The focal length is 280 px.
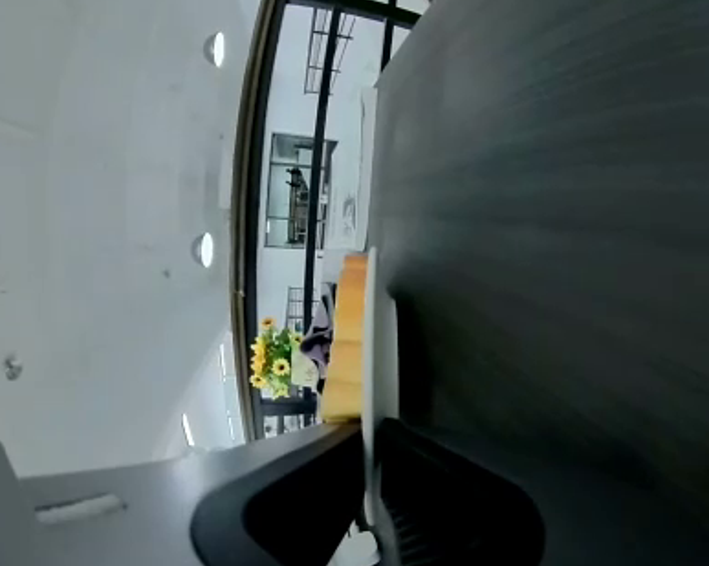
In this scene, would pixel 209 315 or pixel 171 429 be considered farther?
pixel 209 315

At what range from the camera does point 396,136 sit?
0.703 feet

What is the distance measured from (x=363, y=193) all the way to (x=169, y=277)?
5.00 meters

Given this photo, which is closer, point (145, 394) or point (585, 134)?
point (585, 134)

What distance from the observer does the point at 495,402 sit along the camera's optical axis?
0.09m

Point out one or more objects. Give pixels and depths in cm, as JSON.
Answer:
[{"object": "bread", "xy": [345, 337], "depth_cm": 11.7}]

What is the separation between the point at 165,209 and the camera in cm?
411.5

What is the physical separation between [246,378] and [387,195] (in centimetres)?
86.3

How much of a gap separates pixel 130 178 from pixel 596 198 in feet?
15.72

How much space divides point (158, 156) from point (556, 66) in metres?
5.27

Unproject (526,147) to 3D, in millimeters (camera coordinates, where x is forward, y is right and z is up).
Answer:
(82, 60, 49)

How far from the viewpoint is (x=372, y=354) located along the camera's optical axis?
4.18 inches

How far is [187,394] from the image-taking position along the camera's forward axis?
10.386 feet

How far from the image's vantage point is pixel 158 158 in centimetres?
377.8

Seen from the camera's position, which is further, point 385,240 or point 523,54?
point 385,240

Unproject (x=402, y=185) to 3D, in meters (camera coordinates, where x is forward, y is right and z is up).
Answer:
(0.200, 0.035, 0.073)

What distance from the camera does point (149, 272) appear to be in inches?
147.85

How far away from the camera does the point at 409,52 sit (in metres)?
0.19
